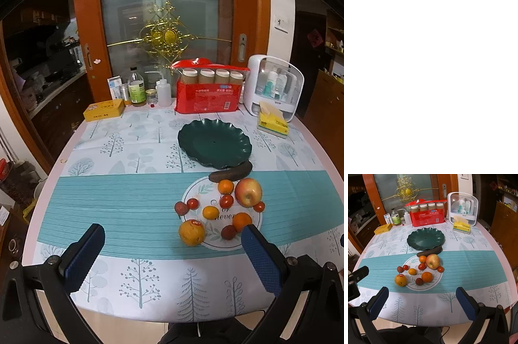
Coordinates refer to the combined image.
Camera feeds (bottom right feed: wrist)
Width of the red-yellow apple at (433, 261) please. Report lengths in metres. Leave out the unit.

0.062

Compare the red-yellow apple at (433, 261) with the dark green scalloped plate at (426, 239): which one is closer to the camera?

red-yellow apple

